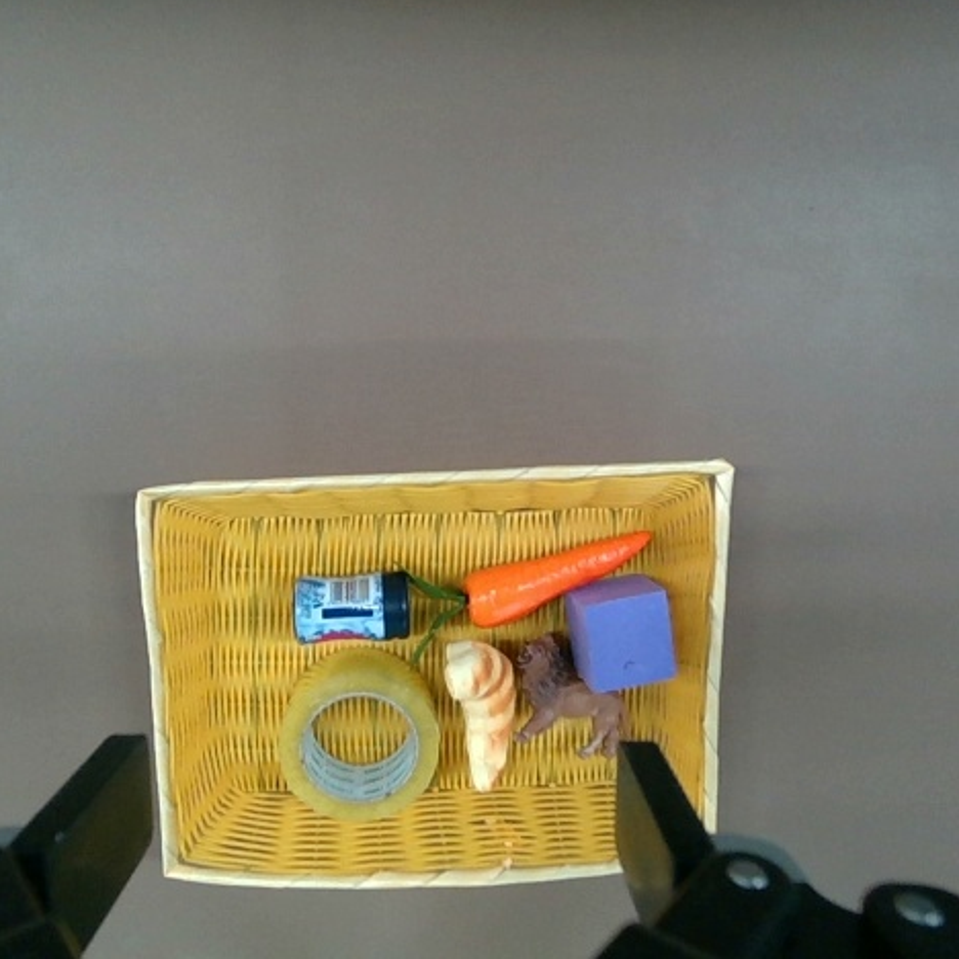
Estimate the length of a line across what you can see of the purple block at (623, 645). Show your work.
True size: about 7.4 cm
Opposite edges: (610, 578), (632, 685)
Size in the image = sqrt((632 - 610)^2 + (685 - 578)^2) = 109 px
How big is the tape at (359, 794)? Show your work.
True size: about 11.9 cm
Opposite edges: (359, 648), (359, 820)
Size in the image = 820 - 648 = 172 px
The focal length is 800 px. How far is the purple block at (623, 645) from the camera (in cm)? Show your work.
Distance from the camera = focal length * true size / size in the image = 800 * 7.4 / 109 = 54.3 cm
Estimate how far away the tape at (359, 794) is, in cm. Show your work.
Distance from the camera = focal length * true size / size in the image = 800 * 11.9 / 172 = 55.3 cm
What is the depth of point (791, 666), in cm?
61.0
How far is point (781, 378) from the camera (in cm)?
58.1
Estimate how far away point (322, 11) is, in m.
0.533
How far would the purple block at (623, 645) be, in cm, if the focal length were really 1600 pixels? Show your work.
Distance from the camera = focal length * true size / size in the image = 1600 * 7.4 / 109 = 108.6 cm
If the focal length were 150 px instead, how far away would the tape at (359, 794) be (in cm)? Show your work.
Distance from the camera = focal length * true size / size in the image = 150 * 11.9 / 172 = 10.4 cm
